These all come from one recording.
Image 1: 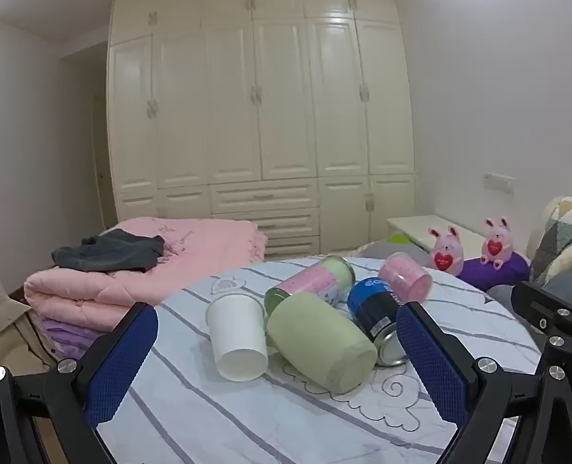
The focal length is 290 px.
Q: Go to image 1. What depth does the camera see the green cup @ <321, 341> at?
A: 25 cm.
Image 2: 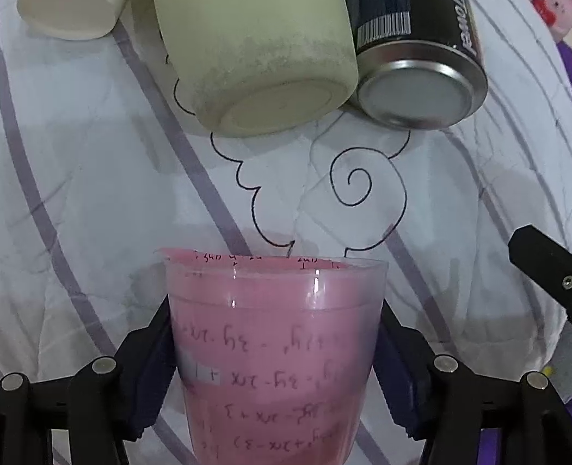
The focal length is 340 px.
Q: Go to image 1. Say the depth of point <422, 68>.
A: 162 cm.
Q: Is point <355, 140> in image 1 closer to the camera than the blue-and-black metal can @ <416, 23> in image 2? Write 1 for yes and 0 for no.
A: 0
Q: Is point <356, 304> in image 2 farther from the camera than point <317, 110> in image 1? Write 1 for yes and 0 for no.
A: 0
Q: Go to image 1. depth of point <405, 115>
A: 193 cm.
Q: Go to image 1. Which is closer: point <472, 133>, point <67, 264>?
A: Point <67, 264>.
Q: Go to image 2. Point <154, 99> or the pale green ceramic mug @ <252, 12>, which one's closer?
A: The pale green ceramic mug @ <252, 12>.
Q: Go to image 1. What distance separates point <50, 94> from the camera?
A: 202 cm.
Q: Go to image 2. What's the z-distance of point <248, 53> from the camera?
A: 8 cm.
